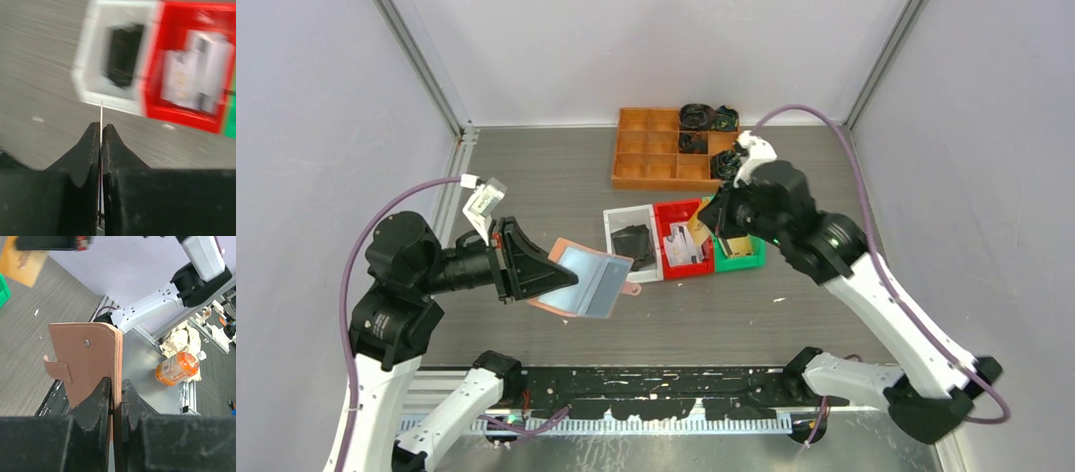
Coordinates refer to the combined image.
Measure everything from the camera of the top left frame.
> gripper aperture needed for the red bin near (203, 6)? Report lengths in centimeters.
approx. 11.6 centimeters
> How long is the red bin near (203, 6) in reality? Report lengths in centimeters.
approx. 17.7 centimeters
> Say which is nearer to the lens: the red bin near (203, 6) or the white bin near (124, 2).
the red bin
> I'd like to know the distance between the red bin near (203, 6) and the white bin near (124, 2). Report lengths in centimeters.
approx. 12.2 centimeters
